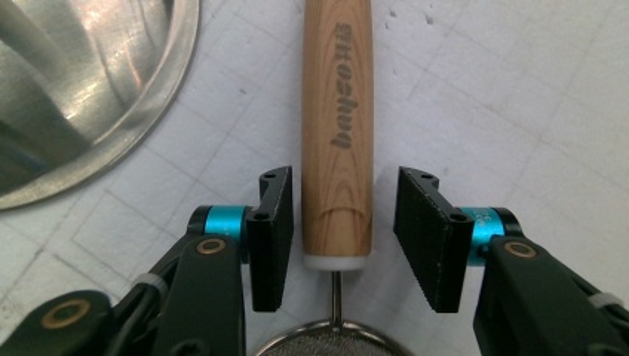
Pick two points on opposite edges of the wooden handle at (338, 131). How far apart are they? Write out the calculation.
Actual size: about 2.1 cm
Edges: (303, 131), (372, 132)
Size in pixels = sqrt((372 - 303)^2 + (132 - 131)^2) = 69 px
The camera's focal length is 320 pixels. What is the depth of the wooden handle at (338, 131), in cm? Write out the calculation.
Depth = focal length * actual size / size in pixels = 320 * 2.1 / 69 = 9.7 cm
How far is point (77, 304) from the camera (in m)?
0.052
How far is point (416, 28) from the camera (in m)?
0.121
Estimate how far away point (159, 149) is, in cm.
11.3
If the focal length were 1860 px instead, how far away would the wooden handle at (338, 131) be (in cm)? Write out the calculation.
Depth = focal length * actual size / size in pixels = 1860 * 2.1 / 69 = 56.6 cm
